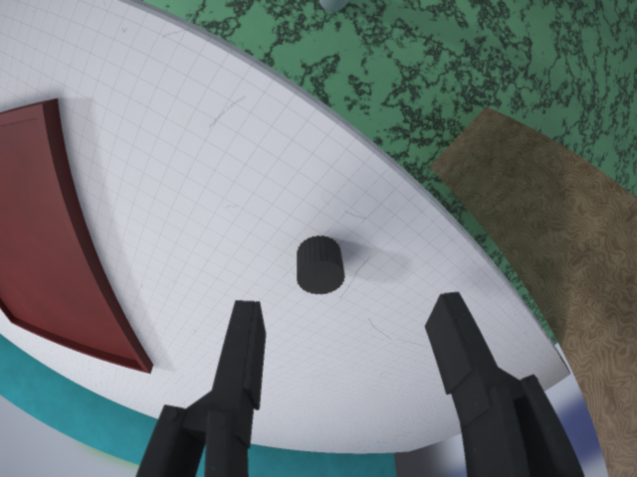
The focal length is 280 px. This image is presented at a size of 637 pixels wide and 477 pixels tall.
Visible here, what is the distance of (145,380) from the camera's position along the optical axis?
1.013 ft

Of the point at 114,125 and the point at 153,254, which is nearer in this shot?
the point at 114,125

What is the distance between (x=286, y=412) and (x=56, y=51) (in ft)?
1.614

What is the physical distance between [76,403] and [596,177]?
142.1 cm

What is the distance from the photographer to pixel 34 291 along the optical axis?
0.615 ft

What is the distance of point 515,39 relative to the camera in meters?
0.736

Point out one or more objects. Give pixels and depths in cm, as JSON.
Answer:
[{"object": "cap", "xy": [319, 265], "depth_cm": 14.8}, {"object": "tray", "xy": [30, 231], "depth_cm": 14.1}]

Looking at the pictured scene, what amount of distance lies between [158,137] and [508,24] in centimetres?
133.0

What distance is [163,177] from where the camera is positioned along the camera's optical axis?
0.438 feet

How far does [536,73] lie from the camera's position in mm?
814

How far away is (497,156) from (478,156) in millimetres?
88

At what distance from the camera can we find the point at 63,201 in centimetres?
11.9

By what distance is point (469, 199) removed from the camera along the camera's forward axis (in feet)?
2.755

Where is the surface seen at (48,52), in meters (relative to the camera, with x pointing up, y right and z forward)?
(0.106, -0.148, 0.074)

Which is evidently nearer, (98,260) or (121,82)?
(121,82)

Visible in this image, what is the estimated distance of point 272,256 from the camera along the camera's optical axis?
0.172m

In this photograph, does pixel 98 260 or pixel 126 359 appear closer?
pixel 98 260

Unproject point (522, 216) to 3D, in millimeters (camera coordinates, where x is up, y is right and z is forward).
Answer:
(62, 578, 637)
